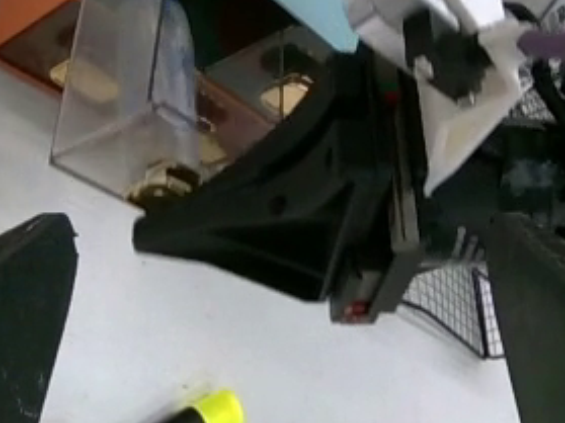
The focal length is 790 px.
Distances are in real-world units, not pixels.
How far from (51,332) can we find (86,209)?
300 millimetres

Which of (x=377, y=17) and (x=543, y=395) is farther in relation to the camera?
(x=377, y=17)

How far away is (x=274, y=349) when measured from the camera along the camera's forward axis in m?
0.529

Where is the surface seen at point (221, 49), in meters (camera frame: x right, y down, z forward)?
(-0.031, -0.083, 0.402)

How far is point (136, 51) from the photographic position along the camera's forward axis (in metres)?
0.316

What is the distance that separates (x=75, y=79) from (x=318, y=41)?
0.125 metres

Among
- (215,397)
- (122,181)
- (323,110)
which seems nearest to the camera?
(323,110)

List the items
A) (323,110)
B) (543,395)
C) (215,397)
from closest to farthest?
(543,395) < (323,110) < (215,397)

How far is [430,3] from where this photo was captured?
0.195 metres

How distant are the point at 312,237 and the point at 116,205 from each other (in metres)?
0.192

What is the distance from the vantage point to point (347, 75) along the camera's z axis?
0.256 m

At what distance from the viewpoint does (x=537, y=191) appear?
266 mm

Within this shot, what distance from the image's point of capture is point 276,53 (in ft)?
1.329

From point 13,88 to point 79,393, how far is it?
161 millimetres

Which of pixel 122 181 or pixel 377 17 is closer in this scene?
pixel 377 17

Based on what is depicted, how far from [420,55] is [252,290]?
34.3 cm

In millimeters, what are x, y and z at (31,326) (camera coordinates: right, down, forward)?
(-40, 18, 130)

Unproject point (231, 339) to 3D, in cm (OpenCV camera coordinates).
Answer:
(-3.1, 7.8, 49.8)

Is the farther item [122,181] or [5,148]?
[5,148]

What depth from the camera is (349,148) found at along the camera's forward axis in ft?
0.794

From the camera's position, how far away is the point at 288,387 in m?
0.529

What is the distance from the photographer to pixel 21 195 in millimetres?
402

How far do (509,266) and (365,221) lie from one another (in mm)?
128
